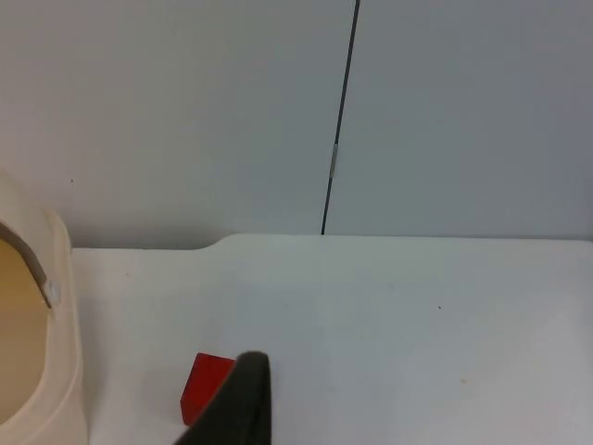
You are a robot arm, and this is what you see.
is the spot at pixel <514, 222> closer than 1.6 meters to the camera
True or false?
true
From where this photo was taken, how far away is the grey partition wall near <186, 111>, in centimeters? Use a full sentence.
Seen from the camera, the grey partition wall near <186, 111> lies at a depth of 58.1 centimeters.
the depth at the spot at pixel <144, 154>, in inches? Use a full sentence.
Seen from the camera, the spot at pixel <144, 154> lies at a depth of 24.4 inches.
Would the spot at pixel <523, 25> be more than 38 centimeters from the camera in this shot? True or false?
true
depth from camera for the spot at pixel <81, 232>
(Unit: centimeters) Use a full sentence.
The spot at pixel <81, 232> lies at roughly 70.0 centimeters from the camera.
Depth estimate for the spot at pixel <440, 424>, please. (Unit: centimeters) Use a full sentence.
Looking through the camera, the spot at pixel <440, 424> is about 55.5 centimeters away.
